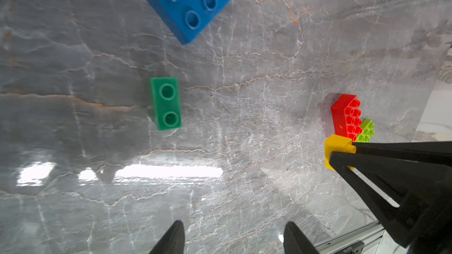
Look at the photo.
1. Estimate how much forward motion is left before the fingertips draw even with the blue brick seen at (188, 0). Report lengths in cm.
6.3 centimeters or so.
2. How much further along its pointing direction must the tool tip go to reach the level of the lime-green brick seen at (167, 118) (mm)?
Approx. 44 millimeters.
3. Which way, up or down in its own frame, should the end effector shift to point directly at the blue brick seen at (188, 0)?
You'd move up.
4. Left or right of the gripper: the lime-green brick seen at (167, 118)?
Left, that's it.
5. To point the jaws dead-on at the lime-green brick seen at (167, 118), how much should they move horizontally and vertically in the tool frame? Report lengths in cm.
It's 4.2 centimeters left and 4.4 centimeters up.
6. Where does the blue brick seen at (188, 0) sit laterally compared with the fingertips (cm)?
Maybe 2.5 centimeters left.
